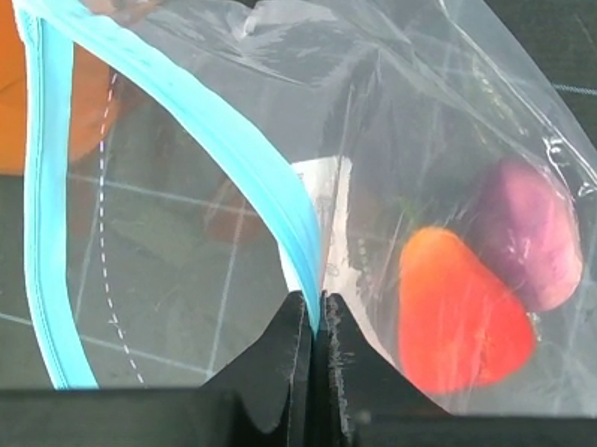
Question: Report the depth value at the spot at pixel (454, 15). Use inches.
Answer: 13.9

Question: Does the camera see the spot at pixel (542, 408) at a greater distance than the spot at pixel (151, 156)?
Answer: No.

Question: From the camera, how far is the spot at pixel (409, 97)? Use inches.
Answer: 13.8

